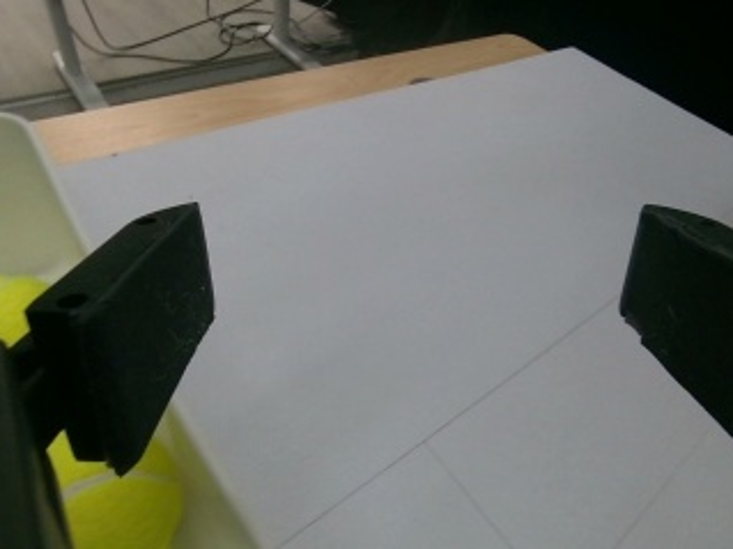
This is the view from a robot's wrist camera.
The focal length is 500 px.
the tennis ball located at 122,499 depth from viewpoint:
16.3 cm
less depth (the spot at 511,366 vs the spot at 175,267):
the spot at 175,267
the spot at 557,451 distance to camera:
26.0 cm
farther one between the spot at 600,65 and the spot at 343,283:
the spot at 600,65
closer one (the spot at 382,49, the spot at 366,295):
the spot at 366,295
